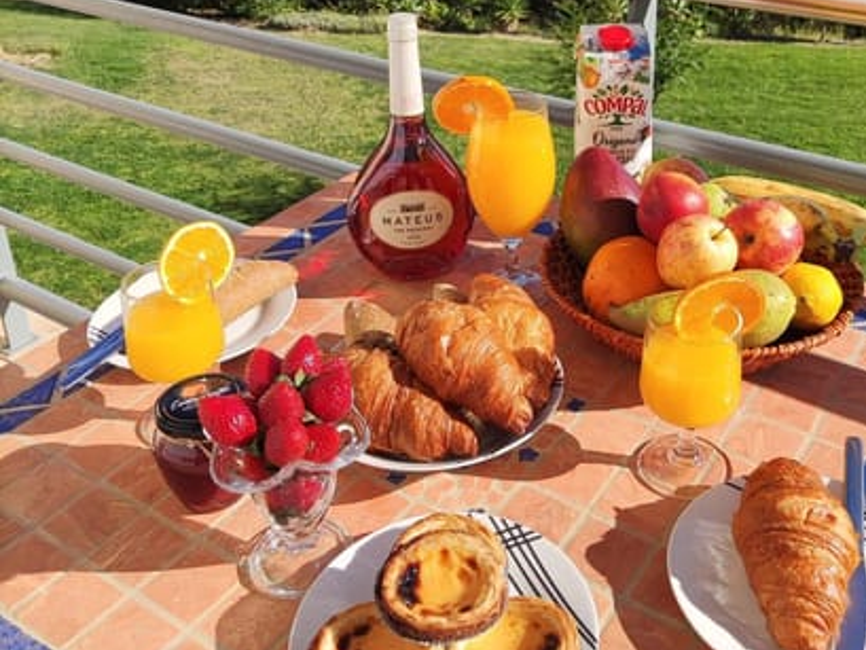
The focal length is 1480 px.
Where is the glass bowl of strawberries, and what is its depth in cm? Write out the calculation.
Position in the image: (286, 458)
Edges: (284, 596), (301, 335)
Span in the image = sqrt((301 - 284)^2 + (596 - 335)^2) = 262 px
Real span ≈ 18.5 cm
Depth = focal length * real span / span in the image = 1480 * 18.5 / 262 = 104.5 cm
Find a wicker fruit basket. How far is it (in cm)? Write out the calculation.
Position in the image: (629, 346)
Edges: (549, 291), (845, 325)
Span in the image = sqrt((845 - 549)^2 + (325 - 291)^2) = 298 px
Real span ≈ 27.4 cm
Depth = focal length * real span / span in the image = 1480 * 27.4 / 298 = 136.1 cm
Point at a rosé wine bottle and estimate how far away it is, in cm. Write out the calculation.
Position in the image: (409, 178)
Edges: (401, 13), (413, 278)
Span in the image = sqrt((413 - 401)^2 + (278 - 13)^2) = 265 px
Real span ≈ 25.5 cm
Depth = focal length * real span / span in the image = 1480 * 25.5 / 265 = 142.4 cm
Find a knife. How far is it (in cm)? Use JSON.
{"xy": [858, 576], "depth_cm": 100.9}
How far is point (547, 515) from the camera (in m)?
1.111
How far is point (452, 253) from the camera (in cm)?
146.1
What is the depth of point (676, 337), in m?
1.150
